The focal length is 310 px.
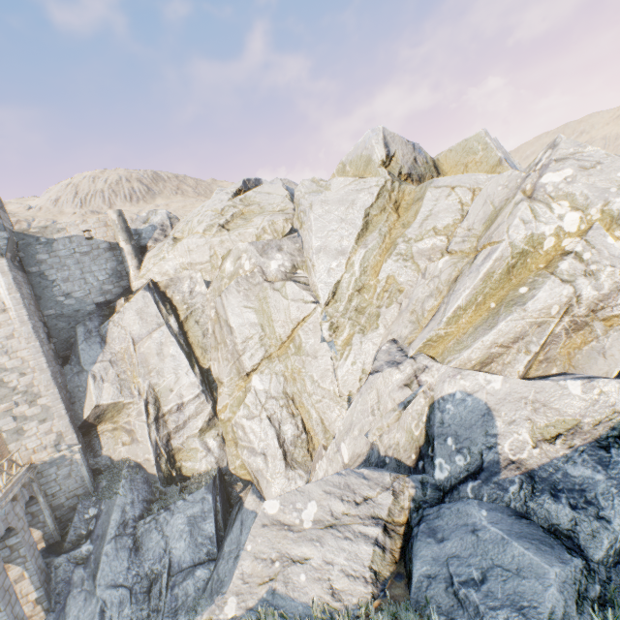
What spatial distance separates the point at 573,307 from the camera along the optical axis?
732 centimetres

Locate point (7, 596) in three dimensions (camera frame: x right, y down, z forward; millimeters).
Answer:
(-12581, 11896, 12883)

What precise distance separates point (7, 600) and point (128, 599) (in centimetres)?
465

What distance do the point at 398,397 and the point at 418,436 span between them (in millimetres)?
1323

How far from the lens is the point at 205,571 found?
14680 millimetres

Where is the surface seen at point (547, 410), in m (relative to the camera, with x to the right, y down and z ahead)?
(4.66, 1.96, 6.07)

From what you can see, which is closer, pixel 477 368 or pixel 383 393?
pixel 477 368

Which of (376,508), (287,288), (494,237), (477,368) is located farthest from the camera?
(287,288)

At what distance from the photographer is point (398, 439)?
8.82 m

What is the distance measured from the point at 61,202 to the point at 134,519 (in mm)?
85951

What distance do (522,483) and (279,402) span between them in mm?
11424

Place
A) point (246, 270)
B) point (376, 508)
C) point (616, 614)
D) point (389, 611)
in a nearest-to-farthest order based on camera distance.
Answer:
point (616, 614) → point (389, 611) → point (376, 508) → point (246, 270)

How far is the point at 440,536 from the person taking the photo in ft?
18.4

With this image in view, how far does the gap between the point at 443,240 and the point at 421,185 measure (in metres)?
3.68

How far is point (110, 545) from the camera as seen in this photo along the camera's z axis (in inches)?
630

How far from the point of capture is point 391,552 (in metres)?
6.00

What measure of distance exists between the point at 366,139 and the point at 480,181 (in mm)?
6953

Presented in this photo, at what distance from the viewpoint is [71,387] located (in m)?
20.6

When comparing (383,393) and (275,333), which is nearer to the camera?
(383,393)

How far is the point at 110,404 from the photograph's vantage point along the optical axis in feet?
63.7

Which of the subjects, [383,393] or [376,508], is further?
[383,393]

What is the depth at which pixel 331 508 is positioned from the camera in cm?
689

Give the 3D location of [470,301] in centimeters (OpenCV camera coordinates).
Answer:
(468, -24, 905)
